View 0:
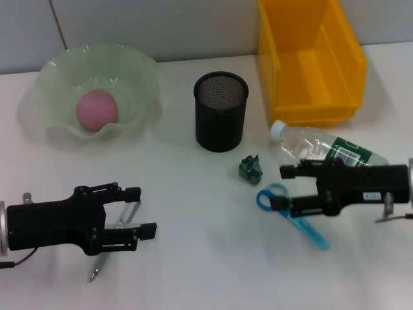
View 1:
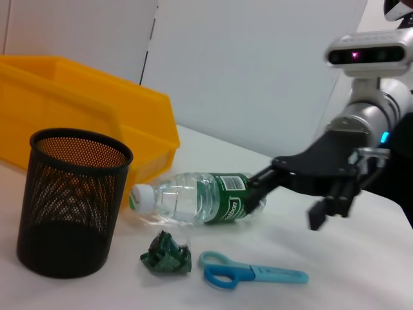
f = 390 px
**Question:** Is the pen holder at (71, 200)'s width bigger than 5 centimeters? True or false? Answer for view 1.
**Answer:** true

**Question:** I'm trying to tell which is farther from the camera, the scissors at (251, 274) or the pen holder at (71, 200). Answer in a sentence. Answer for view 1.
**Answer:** The scissors sits farther back.

